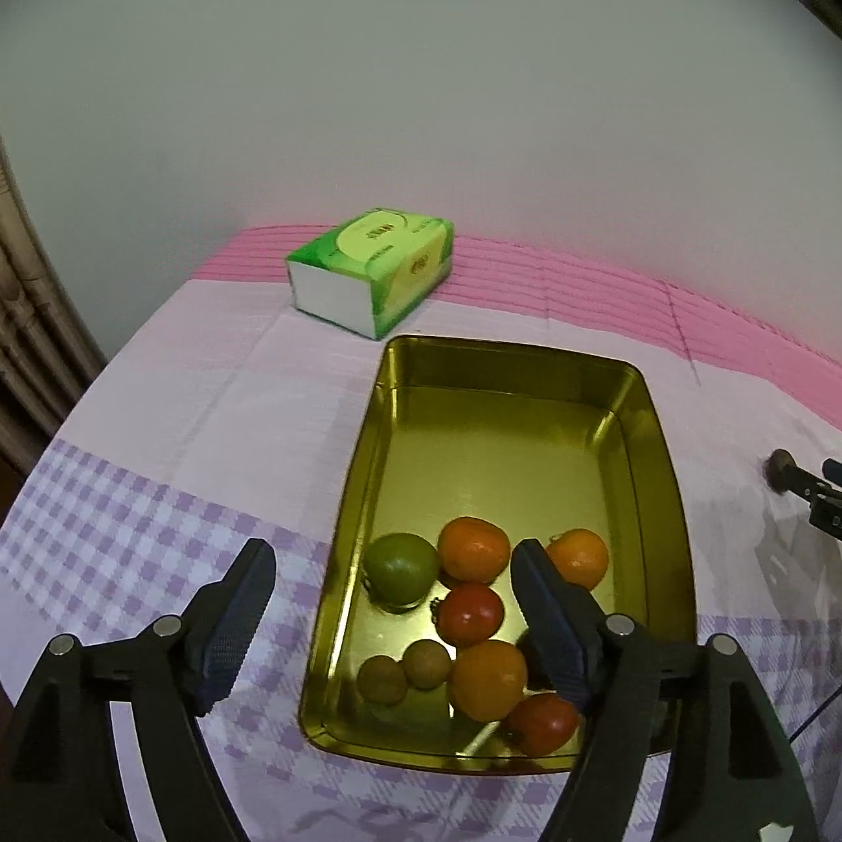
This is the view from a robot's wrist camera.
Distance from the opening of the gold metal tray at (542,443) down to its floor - 4 cm
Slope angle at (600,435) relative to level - 1°
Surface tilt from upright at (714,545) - 90°
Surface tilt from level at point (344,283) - 86°
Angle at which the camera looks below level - 51°
